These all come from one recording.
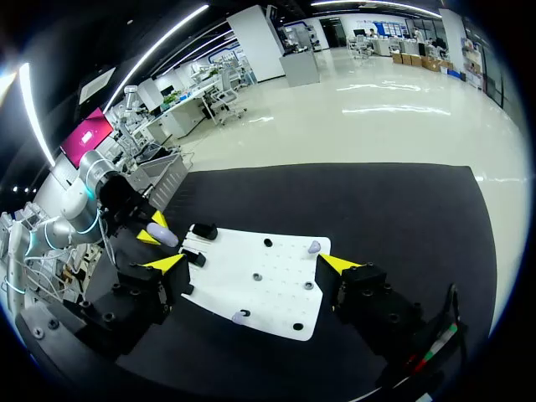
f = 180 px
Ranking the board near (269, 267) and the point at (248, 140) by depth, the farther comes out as the point at (248, 140).
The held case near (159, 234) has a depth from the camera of 0.244 metres.
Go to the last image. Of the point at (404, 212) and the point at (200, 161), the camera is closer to the point at (404, 212).
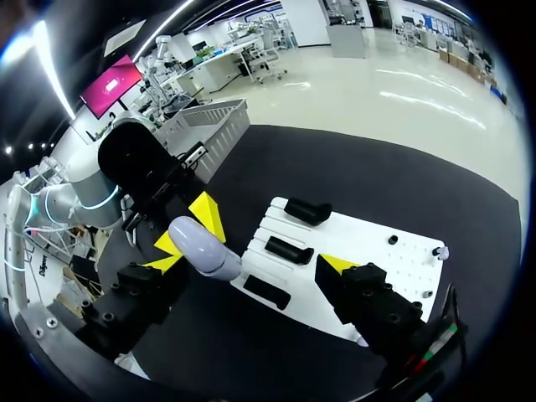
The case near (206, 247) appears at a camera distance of 0.102 metres.
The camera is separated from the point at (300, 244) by 0.236 metres.
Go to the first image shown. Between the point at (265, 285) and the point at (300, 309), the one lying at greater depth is the point at (265, 285).
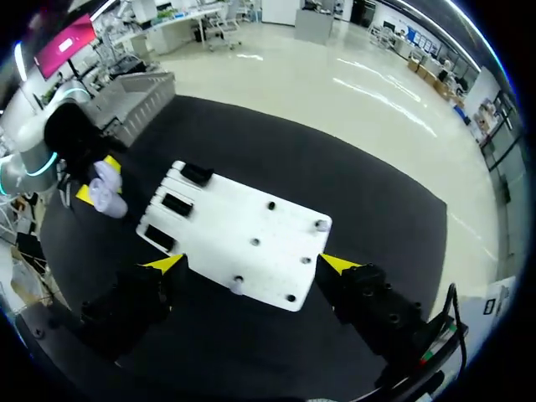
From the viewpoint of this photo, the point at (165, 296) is 0.067 metres away.
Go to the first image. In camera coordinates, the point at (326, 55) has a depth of 4.202 metres.
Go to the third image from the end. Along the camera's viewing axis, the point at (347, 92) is 2.255 metres out.
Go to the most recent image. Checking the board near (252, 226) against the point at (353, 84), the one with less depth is the board near (252, 226).
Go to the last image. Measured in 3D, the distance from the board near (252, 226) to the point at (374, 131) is 1.680 metres.
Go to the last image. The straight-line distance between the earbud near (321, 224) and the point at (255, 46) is 3.153 metres.
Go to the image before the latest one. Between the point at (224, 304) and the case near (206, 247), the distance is 0.181 metres.
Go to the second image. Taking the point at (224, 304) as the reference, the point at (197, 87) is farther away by 3.544 metres.
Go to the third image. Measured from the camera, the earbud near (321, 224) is 0.236 metres away.
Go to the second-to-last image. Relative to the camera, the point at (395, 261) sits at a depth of 0.167 metres.
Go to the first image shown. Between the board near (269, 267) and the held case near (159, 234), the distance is 0.181 metres.
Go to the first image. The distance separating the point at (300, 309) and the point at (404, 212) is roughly 0.230 metres.
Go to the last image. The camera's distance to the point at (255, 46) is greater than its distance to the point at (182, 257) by 2.054 metres.
